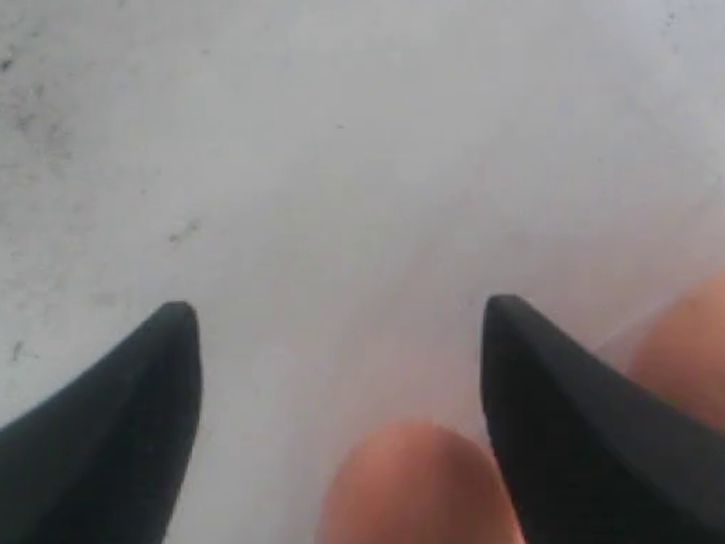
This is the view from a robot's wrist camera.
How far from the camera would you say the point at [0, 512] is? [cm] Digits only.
6.5
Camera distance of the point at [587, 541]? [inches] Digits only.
3.6
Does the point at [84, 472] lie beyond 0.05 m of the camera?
yes
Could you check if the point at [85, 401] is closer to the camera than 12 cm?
yes
